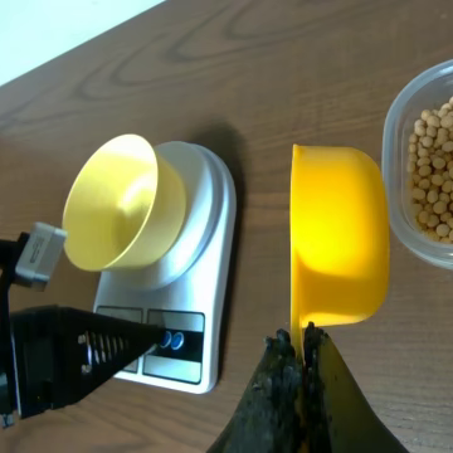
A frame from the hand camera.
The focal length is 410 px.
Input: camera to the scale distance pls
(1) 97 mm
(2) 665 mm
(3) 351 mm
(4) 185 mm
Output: (3) 351 mm
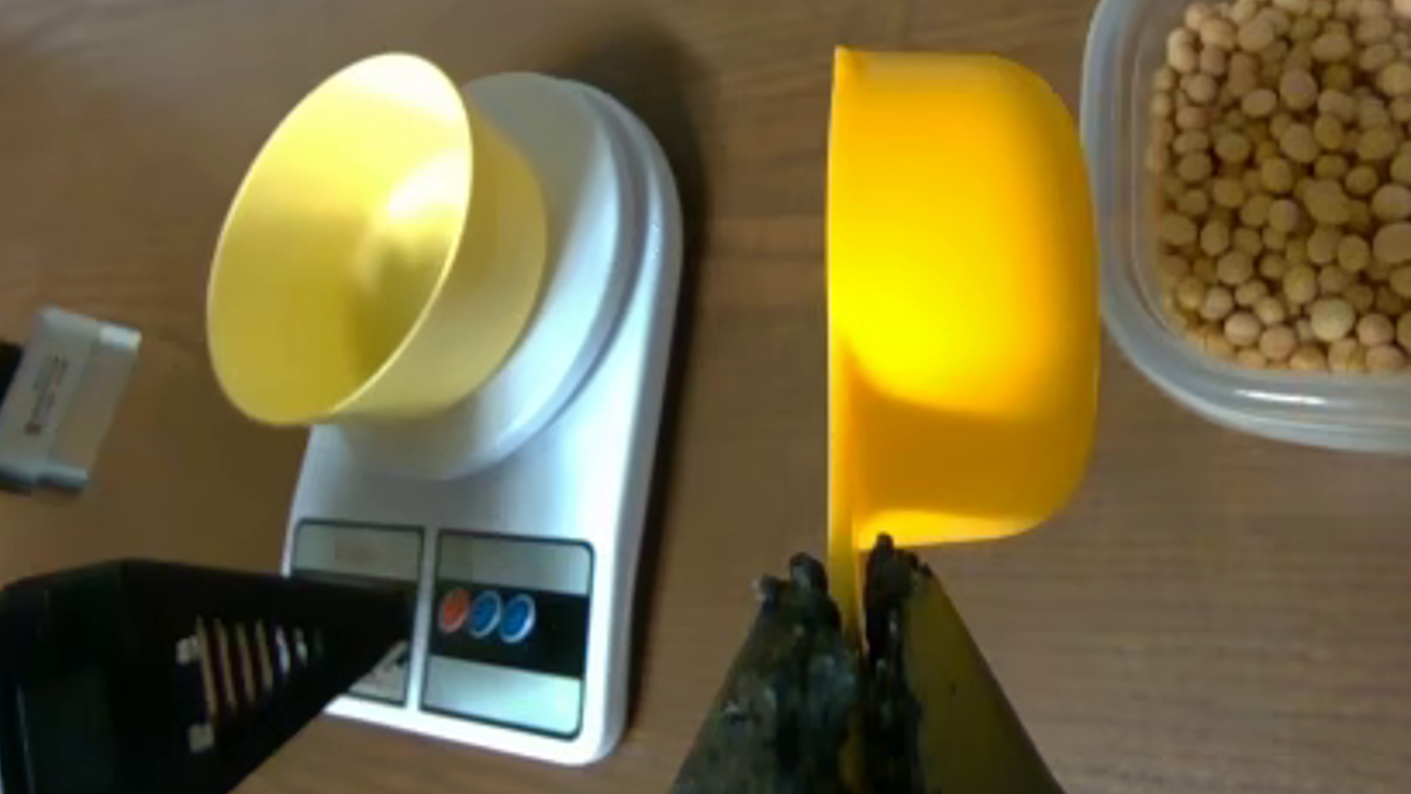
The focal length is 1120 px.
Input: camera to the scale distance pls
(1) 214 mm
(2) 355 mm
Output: (2) 355 mm
